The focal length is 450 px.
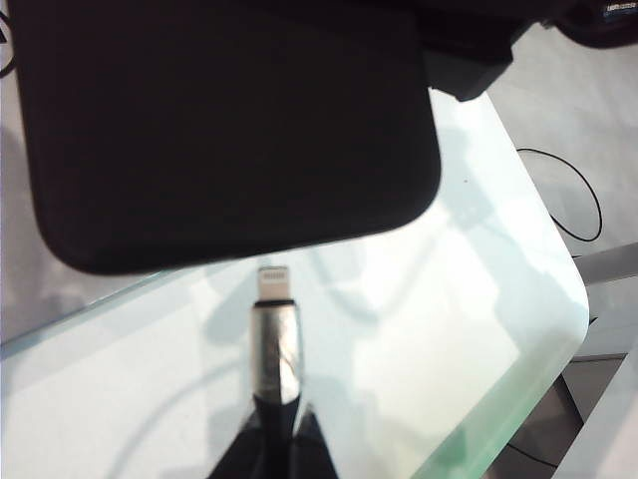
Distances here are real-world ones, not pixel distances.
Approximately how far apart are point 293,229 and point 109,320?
0.141 m

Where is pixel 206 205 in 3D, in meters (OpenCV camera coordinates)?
(-0.022, -0.006, 0.082)

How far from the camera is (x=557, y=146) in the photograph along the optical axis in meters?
1.769

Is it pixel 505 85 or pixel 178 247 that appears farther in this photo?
pixel 505 85

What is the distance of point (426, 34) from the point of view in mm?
113

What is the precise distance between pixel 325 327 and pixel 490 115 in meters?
0.256

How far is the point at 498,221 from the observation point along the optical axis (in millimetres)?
361

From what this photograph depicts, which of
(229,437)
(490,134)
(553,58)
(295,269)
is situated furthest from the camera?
(553,58)

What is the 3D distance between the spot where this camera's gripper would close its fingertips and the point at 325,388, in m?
0.151

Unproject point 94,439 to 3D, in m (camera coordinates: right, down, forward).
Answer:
(-0.091, 0.078, 0.178)

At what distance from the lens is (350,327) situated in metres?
0.258

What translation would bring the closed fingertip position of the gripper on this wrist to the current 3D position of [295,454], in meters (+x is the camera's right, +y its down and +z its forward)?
(0.004, 0.000, -0.015)

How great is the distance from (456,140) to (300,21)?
0.295m

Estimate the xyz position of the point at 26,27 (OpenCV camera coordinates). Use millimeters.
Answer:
(-50, -35, 75)

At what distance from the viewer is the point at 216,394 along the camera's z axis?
0.682 feet

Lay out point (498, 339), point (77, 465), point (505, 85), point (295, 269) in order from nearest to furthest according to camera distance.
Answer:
1. point (77, 465)
2. point (295, 269)
3. point (498, 339)
4. point (505, 85)

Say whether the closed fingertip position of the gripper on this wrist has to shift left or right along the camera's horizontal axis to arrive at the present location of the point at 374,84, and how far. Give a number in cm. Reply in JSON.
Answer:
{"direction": "right", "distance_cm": 1.9}

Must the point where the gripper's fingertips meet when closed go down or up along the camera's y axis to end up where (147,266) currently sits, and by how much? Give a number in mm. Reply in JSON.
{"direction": "up", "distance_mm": 33}

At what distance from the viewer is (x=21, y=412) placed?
0.548 ft

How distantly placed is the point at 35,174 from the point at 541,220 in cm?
39.5

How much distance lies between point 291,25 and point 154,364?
6.31 inches

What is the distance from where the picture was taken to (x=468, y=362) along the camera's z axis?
0.999 ft

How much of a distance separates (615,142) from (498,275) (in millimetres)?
2161

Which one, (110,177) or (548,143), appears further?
(548,143)

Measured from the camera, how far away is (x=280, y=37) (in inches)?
3.39

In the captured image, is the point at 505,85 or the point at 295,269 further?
the point at 505,85

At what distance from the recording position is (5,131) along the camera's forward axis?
17.2cm
